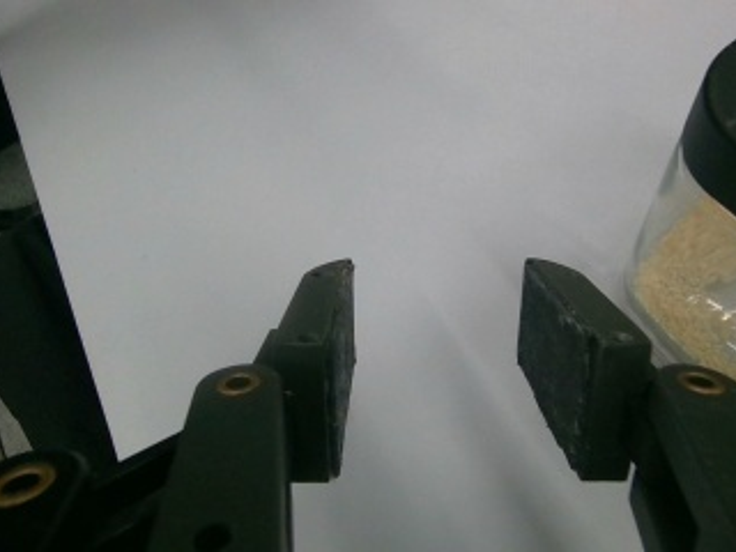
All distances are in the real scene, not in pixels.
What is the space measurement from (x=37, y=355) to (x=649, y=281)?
0.250m

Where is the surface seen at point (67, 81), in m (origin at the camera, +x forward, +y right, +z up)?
(0.285, -0.165, 0.107)

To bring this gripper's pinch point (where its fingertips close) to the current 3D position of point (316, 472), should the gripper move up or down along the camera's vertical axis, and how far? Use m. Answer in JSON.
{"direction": "down", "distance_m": 0.023}

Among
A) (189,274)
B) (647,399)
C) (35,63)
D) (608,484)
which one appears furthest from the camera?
(35,63)

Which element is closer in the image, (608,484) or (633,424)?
(633,424)

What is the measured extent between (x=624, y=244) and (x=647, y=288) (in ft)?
0.054

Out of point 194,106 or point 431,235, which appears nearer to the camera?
point 431,235

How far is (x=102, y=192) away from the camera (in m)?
0.240

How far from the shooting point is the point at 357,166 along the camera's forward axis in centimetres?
20.3

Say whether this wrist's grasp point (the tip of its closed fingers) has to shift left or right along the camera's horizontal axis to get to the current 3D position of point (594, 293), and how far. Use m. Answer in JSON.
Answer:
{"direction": "right", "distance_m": 0.023}

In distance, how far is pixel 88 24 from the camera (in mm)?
302

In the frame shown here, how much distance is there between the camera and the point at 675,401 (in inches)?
2.38

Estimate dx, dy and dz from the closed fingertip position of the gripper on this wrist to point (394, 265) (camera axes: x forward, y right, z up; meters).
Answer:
(0.068, -0.006, 0.010)

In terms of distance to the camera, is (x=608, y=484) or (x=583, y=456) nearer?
(x=583, y=456)

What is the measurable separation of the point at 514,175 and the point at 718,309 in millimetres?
79

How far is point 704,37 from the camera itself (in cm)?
18.2

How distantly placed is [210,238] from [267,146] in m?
0.048

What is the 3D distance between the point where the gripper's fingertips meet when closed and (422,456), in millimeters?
62

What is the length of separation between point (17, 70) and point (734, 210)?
0.364 metres

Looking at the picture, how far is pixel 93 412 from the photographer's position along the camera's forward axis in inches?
8.36

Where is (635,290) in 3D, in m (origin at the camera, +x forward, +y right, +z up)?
(0.151, 0.084, -0.005)

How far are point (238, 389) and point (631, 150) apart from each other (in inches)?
6.38

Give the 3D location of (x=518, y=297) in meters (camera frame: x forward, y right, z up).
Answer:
(0.161, 0.050, -0.007)

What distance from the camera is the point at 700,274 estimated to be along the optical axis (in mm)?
147

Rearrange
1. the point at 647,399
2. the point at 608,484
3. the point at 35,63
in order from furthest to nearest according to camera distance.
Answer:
the point at 35,63 → the point at 608,484 → the point at 647,399

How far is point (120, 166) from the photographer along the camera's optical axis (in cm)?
24.4

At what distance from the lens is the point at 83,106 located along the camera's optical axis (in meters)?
0.271
